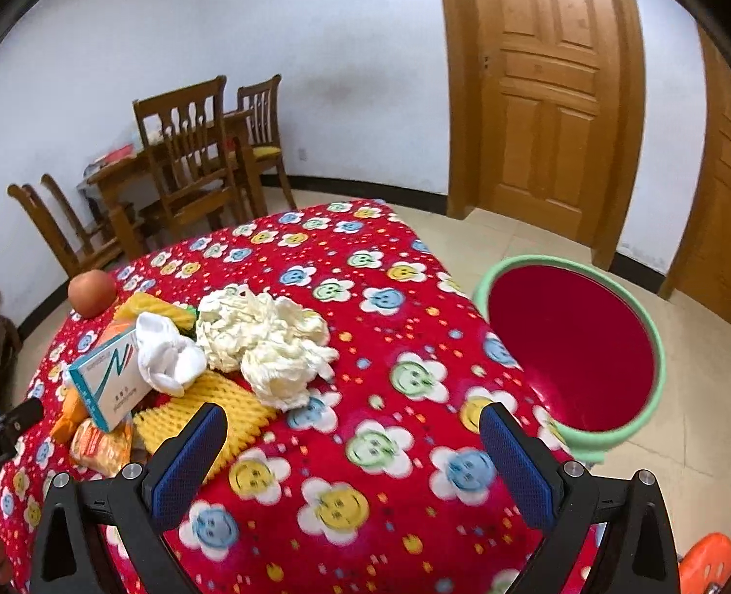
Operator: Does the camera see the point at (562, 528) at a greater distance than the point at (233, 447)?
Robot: No.
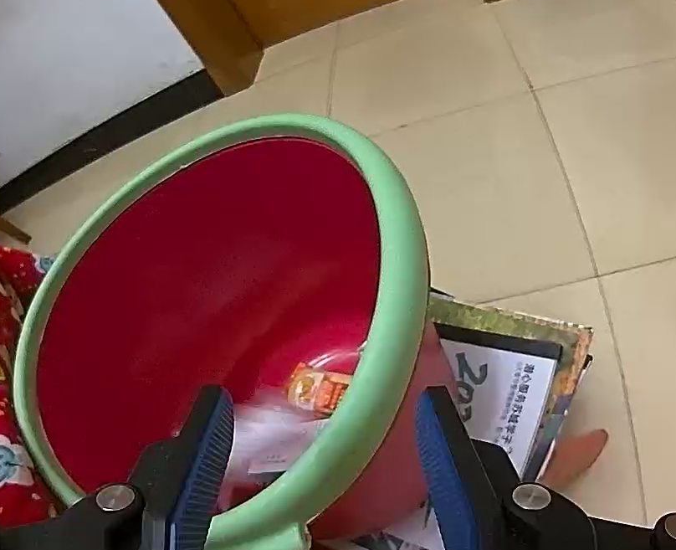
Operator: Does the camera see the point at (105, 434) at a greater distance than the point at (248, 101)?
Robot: No.
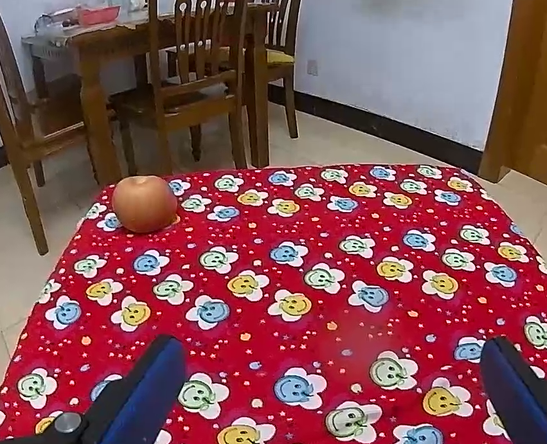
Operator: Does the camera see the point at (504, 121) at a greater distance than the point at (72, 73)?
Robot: No.
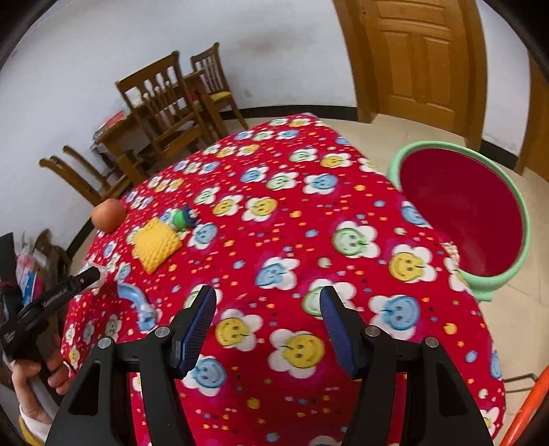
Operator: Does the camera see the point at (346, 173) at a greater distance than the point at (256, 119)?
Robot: No.
